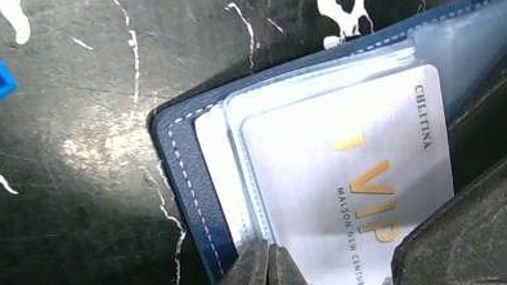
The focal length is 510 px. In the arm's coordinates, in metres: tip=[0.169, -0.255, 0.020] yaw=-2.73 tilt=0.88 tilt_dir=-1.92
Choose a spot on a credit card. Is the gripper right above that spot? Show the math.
Credit card: pixel (350, 161)
Spot straight below the gripper: (253, 249)
Gap right in the picture ≈ 0.017 m
Gap up in the picture ≈ 0.029 m
Picture right, in the arm's axes = (cos(yaw), sin(yaw)) = (cos(-2.73), sin(-2.73)) = (-0.916, -0.400)
Picture up, in the arm's axes = (-sin(yaw), cos(yaw)) = (0.400, -0.916)
Move = gap right * picture right + gap up * picture up = 0.017 * (-0.916, -0.400) + 0.029 * (0.400, -0.916) = (-0.004, -0.033) m
New position = tip + move = (0.169, -0.255) + (-0.004, -0.033) = (0.165, -0.288) m
Length of the move = sqrt((-0.004)^2 + (-0.033)^2) = 0.033 m
Lined up (within 0.02 m)? 0.033 >= 0.02, so no
